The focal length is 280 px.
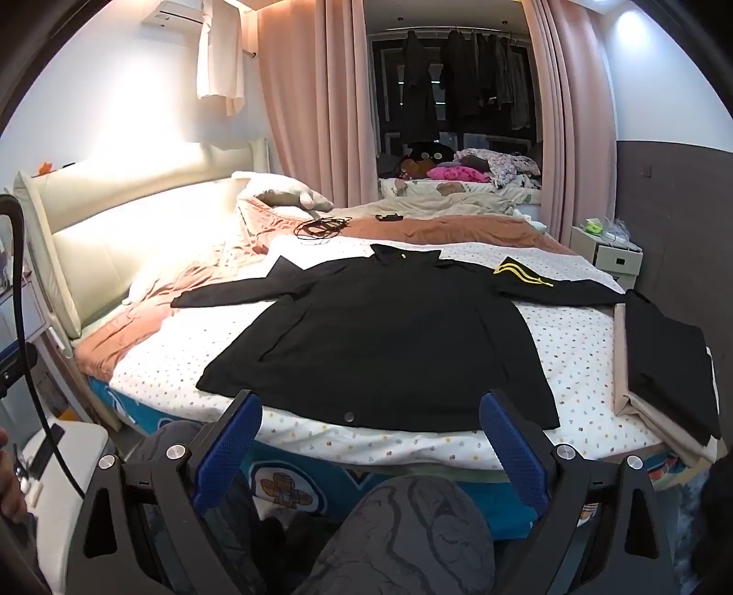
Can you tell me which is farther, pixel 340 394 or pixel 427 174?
pixel 427 174

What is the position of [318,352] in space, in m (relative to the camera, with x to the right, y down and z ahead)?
(-0.091, 0.068, 0.508)

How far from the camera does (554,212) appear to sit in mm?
1541

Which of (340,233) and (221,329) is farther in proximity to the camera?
(340,233)

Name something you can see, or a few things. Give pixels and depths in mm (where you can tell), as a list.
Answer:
- coiled cable (321,227)
- large black jacket (380,334): 551 mm
- white nightstand (614,256)
- bed (582,348): 453 mm

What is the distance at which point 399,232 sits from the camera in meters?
1.13

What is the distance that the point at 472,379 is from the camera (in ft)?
1.38

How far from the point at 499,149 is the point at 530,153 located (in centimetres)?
33.2

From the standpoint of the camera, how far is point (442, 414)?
0.36 metres

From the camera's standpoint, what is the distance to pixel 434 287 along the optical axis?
2.397 feet

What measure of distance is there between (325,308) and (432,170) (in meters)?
1.83

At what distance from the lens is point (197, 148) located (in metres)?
1.24

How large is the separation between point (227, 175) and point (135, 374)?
1.58 metres

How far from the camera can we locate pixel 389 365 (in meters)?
0.47

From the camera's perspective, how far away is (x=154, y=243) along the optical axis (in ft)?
3.31

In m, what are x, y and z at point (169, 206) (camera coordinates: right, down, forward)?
(-1.009, -0.552, 1.096)

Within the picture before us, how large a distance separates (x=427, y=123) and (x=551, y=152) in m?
1.00

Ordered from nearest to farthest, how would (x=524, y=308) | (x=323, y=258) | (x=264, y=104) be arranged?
(x=524, y=308)
(x=323, y=258)
(x=264, y=104)
